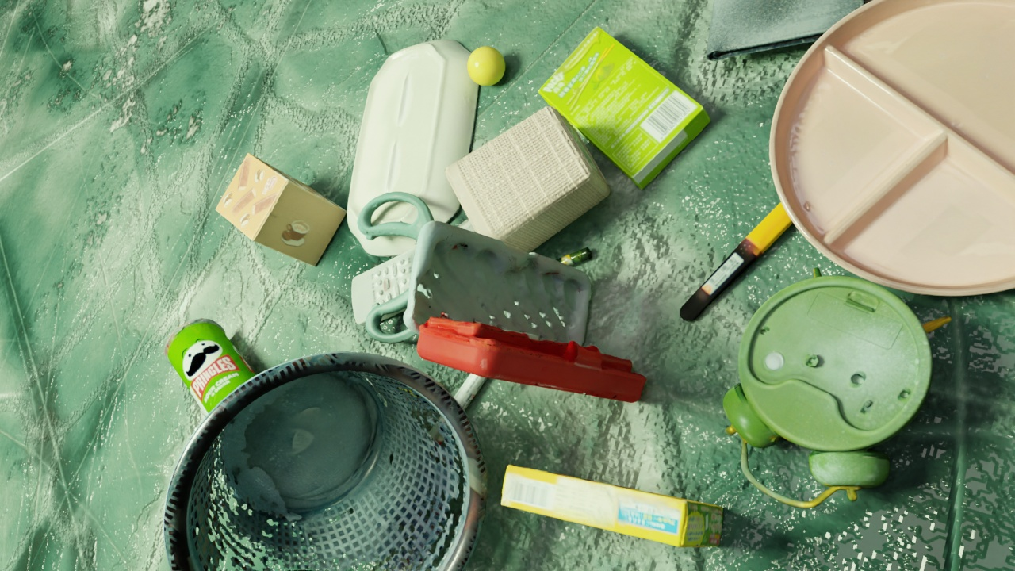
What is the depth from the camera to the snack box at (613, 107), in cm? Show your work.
Opposite edges: (572, 53), (679, 152)
True size parallel to the image plane: about 13.5 cm
Apparent size = sqrt((679 - 572)^2 + (152 - 53)^2) = 146 px
Focal length: about 730 px
Distance = focal length * true size / apparent size = 730 * 13.5 / 146 = 67.5 cm
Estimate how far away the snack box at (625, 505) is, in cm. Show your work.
Opposite edges: (502, 487), (722, 531)
True size parallel to the image plane: about 16.3 cm
Apparent size = sqrt((722 - 502)^2 + (531 - 487)^2) = 224 px
Distance = focal length * true size / apparent size = 730 * 16.3 / 224 = 53.1 cm
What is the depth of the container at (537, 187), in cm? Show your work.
Opposite edges: (469, 223), (588, 150)
True size parallel to the image plane: about 12.5 cm
Apparent size = sqrt((588 - 469)^2 + (223 - 150)^2) = 140 px
Distance = focal length * true size / apparent size = 730 * 12.5 / 140 = 65.2 cm
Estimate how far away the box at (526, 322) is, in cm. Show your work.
Opposite edges: (408, 305), (645, 379)
True size parallel to the image plane: about 18.4 cm
Apparent size = sqrt((645 - 408)^2 + (379 - 305)^2) = 248 px
Distance = focal length * true size / apparent size = 730 * 18.4 / 248 = 54.2 cm
